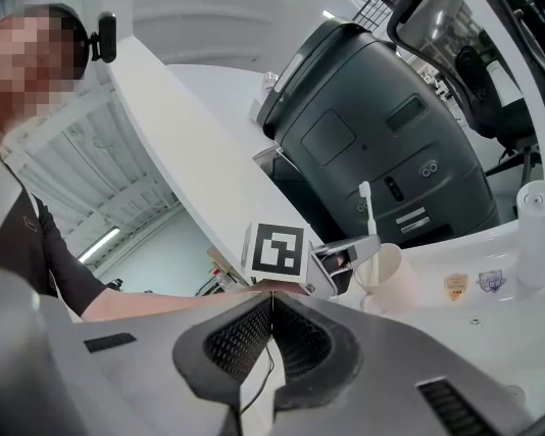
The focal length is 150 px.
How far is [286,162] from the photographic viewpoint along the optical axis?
3.010 ft

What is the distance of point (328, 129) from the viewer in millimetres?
420

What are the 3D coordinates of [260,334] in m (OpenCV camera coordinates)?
(-0.008, 0.078, 0.089)

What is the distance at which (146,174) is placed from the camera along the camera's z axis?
2.184 meters

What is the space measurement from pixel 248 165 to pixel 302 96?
11.20 inches

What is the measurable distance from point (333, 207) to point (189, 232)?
143.24 inches

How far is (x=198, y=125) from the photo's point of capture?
43.8 centimetres

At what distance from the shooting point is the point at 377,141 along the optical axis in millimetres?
355

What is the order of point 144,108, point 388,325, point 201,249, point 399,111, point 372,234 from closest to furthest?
point 388,325, point 372,234, point 399,111, point 144,108, point 201,249

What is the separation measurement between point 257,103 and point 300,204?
1.543 metres

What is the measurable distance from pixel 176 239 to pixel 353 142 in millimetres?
3930

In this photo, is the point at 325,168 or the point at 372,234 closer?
the point at 372,234

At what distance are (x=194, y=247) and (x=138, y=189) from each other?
176.1 centimetres

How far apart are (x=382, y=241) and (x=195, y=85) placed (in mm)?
2733

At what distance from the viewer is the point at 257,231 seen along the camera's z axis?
6.50 inches

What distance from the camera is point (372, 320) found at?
0.201ft

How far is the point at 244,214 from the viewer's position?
0.416 m

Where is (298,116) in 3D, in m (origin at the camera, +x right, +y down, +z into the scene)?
(0.087, -0.336, 0.455)

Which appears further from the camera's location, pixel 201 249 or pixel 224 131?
pixel 201 249

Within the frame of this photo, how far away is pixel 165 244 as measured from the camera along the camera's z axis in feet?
10.548

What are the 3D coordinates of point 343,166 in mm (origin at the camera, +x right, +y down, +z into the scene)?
(227, -163, 455)

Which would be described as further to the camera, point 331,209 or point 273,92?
point 331,209

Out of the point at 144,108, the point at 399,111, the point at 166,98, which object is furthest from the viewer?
the point at 166,98
